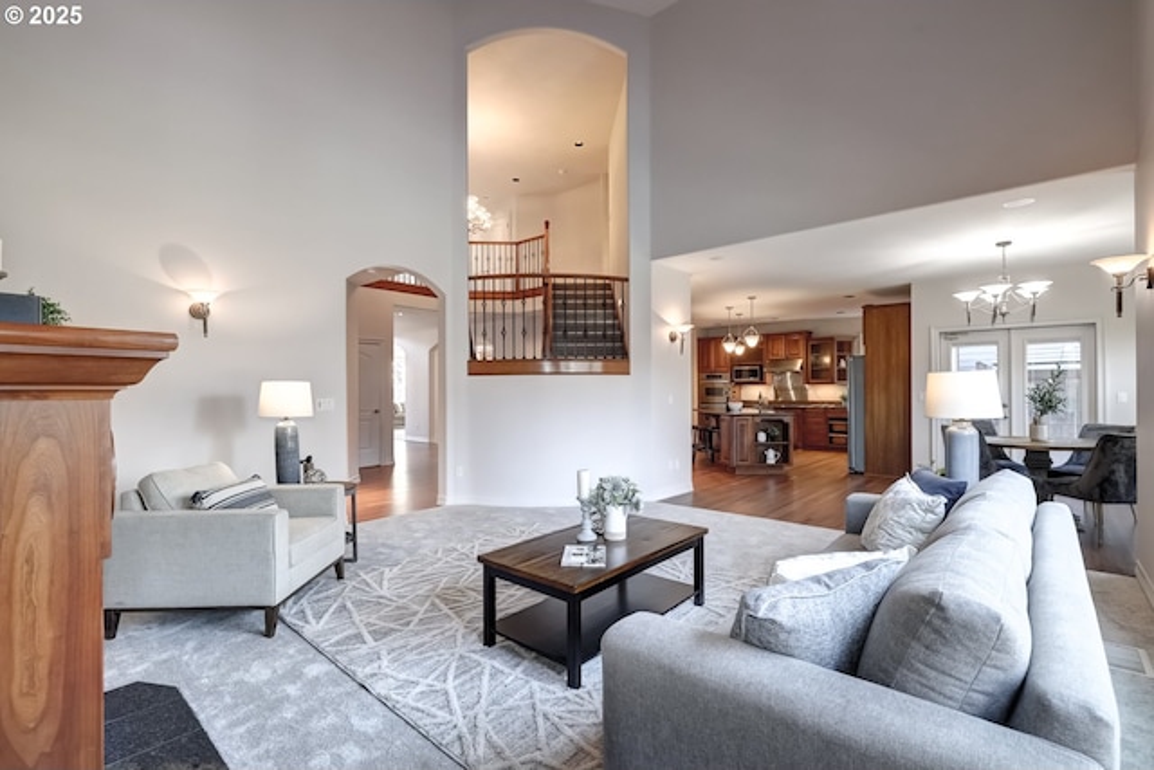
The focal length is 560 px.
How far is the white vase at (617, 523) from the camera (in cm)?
302.1
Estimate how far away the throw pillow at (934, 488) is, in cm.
285.5
